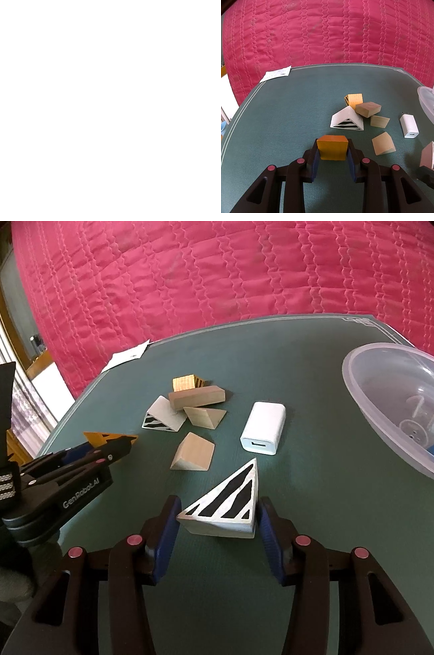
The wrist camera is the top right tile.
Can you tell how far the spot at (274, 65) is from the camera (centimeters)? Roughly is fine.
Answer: ~47 cm
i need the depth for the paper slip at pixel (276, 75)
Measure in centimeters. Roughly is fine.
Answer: ~39 cm
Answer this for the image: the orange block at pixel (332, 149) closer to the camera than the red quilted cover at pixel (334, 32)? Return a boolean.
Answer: True
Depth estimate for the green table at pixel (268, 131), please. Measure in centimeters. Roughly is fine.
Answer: ~17 cm
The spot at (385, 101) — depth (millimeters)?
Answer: ~224 mm
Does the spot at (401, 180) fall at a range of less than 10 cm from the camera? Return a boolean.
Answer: True
